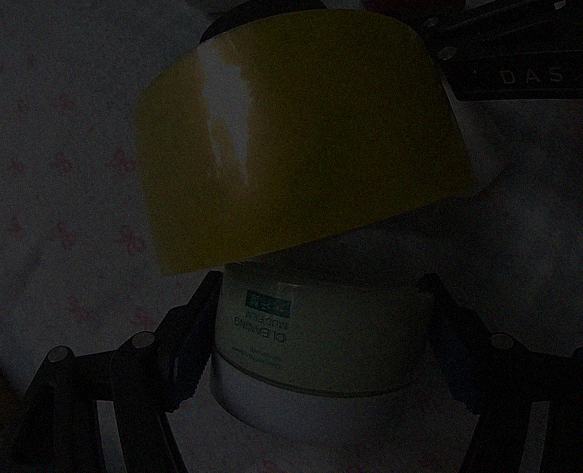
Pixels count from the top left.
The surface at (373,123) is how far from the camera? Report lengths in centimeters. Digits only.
5.1
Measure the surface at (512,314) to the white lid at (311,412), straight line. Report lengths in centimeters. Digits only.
11.6
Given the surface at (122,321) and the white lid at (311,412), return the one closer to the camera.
white lid at (311,412)
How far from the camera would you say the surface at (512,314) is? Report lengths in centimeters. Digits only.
12.8
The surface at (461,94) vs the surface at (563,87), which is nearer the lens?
surface at (563,87)
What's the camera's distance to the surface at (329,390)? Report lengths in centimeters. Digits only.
7.2
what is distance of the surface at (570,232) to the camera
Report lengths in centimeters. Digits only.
13.0
